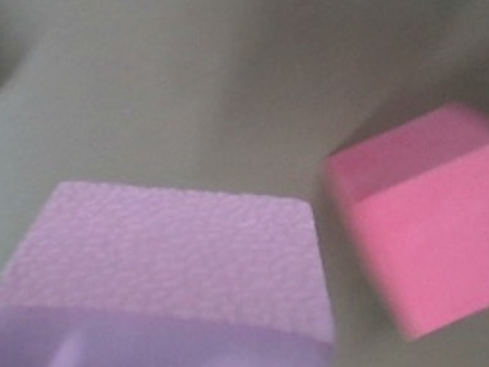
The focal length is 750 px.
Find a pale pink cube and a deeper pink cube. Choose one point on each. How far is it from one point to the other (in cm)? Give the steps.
Pale pink cube: at (159, 298), depth: about 13.3 cm
Deeper pink cube: at (445, 221), depth: about 26.8 cm
Difference in the image plane: about 9.3 cm
Depth difference = 26.8 - 13.3 = 13.5 cm
Straight-line distance = sqrt(difference in the image plane^2 + depth difference^2) = sqrt(9.3^2 + 13.5^2) = 16.4 cm
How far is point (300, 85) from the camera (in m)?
0.315
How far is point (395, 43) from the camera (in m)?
0.312
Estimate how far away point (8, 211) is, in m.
0.325
